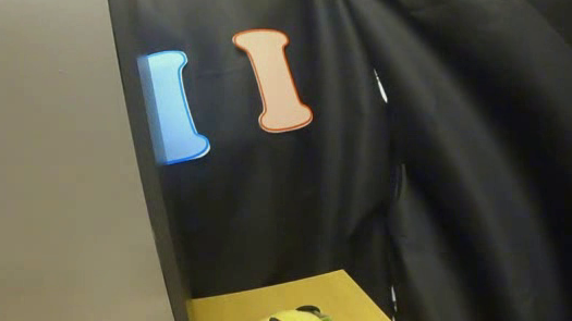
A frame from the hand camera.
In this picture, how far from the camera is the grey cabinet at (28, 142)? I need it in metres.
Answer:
0.227 m
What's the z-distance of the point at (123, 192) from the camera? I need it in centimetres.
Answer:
27.6 cm
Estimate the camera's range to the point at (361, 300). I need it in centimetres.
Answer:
72.1 cm
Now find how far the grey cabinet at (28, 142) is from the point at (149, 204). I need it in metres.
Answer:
0.125 m
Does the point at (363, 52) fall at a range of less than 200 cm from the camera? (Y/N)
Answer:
Y
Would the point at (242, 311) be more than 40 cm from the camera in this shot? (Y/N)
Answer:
Y
